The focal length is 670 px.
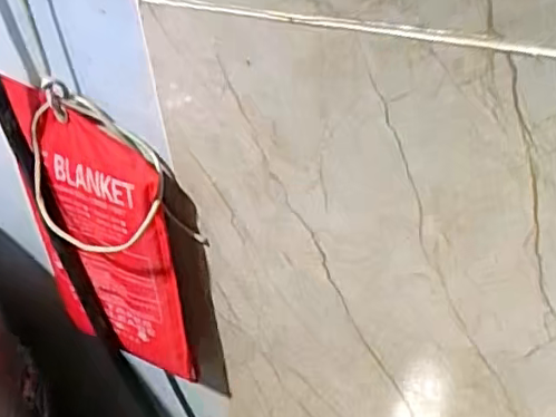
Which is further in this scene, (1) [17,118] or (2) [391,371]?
(1) [17,118]

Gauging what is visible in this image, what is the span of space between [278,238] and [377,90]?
7.75 inches

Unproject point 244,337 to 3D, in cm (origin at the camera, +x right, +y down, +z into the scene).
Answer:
(-3.6, 13.8, 71.7)

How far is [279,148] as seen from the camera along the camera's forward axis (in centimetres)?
55.9

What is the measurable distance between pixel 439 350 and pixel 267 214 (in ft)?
0.615

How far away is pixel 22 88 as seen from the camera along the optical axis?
2.185ft

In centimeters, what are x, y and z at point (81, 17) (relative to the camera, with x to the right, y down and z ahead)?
(-18.3, -17.9, 62.8)

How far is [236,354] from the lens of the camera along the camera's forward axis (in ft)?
2.449

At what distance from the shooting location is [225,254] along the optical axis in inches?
25.54

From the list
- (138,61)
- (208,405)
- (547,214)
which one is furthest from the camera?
(208,405)

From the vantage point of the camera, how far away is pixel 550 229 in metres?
0.426

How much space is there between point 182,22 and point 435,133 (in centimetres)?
23.0

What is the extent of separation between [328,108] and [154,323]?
1.080ft

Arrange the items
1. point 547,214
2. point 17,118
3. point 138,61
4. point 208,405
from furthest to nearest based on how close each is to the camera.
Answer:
1. point 208,405
2. point 17,118
3. point 138,61
4. point 547,214

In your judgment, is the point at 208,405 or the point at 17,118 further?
the point at 208,405

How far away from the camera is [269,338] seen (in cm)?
69.3

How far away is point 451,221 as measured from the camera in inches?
18.40

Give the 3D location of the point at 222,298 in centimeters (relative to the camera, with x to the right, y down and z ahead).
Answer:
(-5.8, 9.3, 69.6)

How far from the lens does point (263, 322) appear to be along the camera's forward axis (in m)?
0.682

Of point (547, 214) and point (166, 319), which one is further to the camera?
point (166, 319)

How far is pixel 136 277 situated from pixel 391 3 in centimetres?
38.9

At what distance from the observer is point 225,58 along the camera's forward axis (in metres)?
0.532

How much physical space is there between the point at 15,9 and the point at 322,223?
1.182 feet
